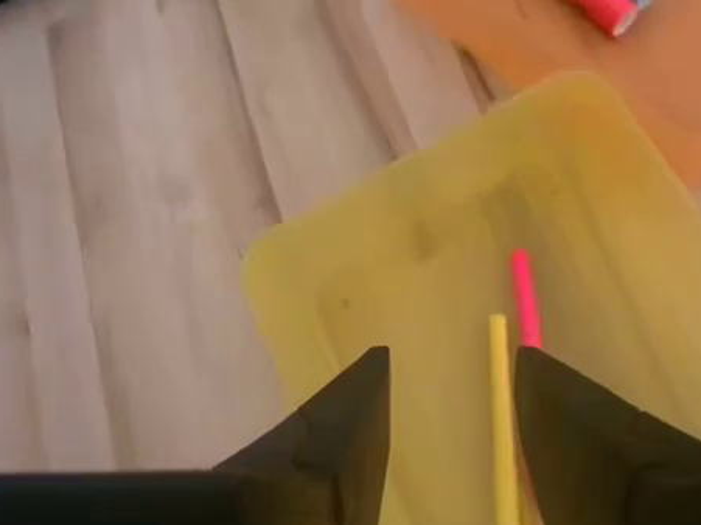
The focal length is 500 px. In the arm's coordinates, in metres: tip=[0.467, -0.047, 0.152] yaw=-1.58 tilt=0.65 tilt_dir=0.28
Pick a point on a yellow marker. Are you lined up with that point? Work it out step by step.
Yellow marker: pixel (499, 412)
Where the gripper would land if lowered vertically: (495, 395)
Offset right in the picture ~ 0.002 m
Offset up in the picture ~ -0.008 m
Picture right, in the arm's axes = (cos(yaw), sin(yaw)) = (cos(-1.58), sin(-1.58)) = (-0.009, -1.000)
Picture up, in the arm's axes = (-sin(yaw), cos(yaw)) = (1.000, -0.009)
Move = offset right * picture right + offset up * picture up = 0.002 * (-0.009, -1.000) + (-0.008) * (1.000, -0.009) = (-0.008, -0.002) m
New position = tip + move = (0.467, -0.047) + (-0.008, -0.002) = (0.459, -0.049) m
Distance to move = sqrt((-0.008)**2 + (-0.002)**2) = 0.008 m
Lined up (within 0.02 m)? 0.008 < 0.02, so yes
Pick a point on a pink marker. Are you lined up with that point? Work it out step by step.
Pink marker: pixel (524, 300)
Where the gripper would land if lowered vertically: (495, 395)
Offset right in the picture ~ 0.018 m
Offset up in the picture ~ 0.049 m
Picture right, in the arm's axes = (cos(yaw), sin(yaw)) = (cos(-1.58), sin(-1.58)) = (-0.009, -1.000)
Picture up, in the arm's axes = (-sin(yaw), cos(yaw)) = (1.000, -0.009)
Move = offset right * picture right + offset up * picture up = 0.018 * (-0.009, -1.000) + 0.049 * (1.000, -0.009) = (0.049, -0.018) m
New position = tip + move = (0.467, -0.047) + (0.049, -0.018) = (0.516, -0.065) m
Distance to move = sqrt(0.049**2 + (-0.018)**2) = 0.052 m
Lined up (within 0.02 m)? 0.052 >= 0.02, so no
